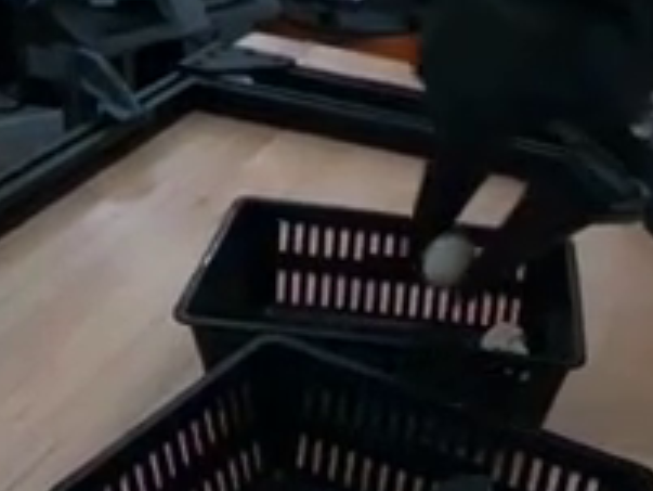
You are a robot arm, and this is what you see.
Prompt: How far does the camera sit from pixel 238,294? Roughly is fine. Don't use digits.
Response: four hundred eighty-one millimetres

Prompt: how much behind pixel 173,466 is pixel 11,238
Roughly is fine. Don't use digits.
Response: two hundred fifteen millimetres

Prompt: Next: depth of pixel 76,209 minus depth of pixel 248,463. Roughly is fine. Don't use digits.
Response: two hundred fourteen millimetres

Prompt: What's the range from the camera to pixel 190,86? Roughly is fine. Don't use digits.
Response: seven hundred forty-six millimetres

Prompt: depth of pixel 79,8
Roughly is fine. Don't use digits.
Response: two thousand three hundred forty millimetres

